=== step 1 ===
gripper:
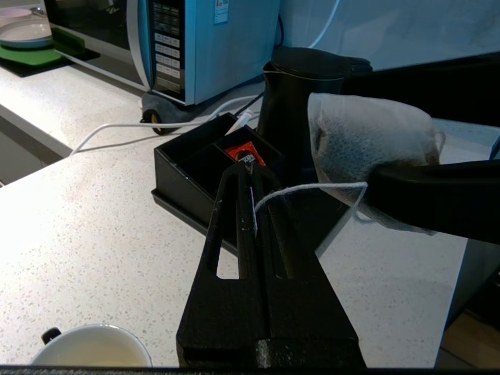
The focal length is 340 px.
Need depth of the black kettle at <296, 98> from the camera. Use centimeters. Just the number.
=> 48.7
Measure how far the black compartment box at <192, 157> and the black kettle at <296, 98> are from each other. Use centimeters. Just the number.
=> 16.9
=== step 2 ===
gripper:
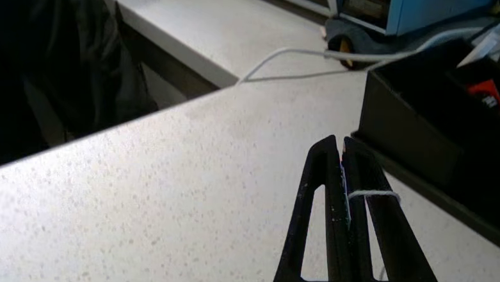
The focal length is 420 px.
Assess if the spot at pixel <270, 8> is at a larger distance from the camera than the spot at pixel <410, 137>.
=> Yes.
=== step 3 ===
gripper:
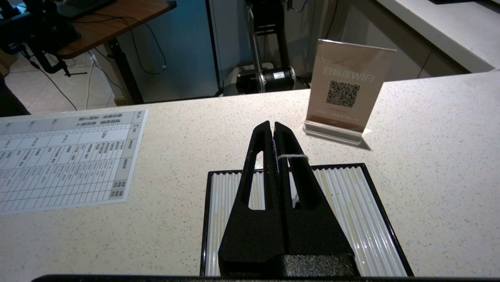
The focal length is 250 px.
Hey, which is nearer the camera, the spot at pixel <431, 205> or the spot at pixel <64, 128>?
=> spot at pixel <431, 205>
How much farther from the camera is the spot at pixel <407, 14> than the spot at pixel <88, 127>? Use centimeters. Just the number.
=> 35.1
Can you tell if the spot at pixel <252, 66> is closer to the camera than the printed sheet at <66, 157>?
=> No.
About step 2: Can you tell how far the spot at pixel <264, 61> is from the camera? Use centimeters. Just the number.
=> 57.3
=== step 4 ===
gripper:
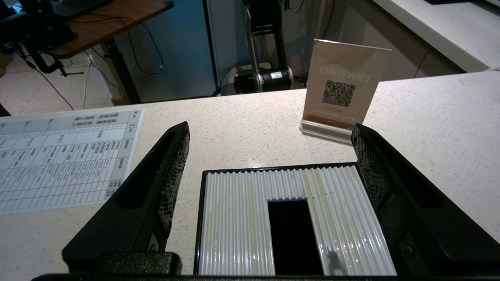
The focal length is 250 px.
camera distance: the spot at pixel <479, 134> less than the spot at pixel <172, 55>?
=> Yes.
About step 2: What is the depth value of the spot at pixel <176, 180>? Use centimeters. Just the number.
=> 41.8
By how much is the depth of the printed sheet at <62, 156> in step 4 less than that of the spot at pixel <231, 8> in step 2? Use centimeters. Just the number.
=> 39.7
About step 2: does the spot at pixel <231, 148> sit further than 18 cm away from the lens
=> Yes.
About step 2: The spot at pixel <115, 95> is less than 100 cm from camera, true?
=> Yes.
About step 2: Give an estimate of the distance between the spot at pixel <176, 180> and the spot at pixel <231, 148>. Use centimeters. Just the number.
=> 7.2
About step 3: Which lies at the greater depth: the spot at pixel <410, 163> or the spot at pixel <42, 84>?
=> spot at pixel <42, 84>
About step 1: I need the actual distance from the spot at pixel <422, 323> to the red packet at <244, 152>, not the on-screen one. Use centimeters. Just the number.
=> 32.3
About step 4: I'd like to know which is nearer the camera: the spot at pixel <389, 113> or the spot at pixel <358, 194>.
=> spot at pixel <358, 194>
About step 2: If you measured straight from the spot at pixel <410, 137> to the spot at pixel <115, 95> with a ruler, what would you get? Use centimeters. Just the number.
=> 62.0
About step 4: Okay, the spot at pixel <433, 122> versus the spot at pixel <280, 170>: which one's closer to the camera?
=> spot at pixel <280, 170>
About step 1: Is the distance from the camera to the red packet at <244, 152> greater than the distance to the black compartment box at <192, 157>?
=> Yes.
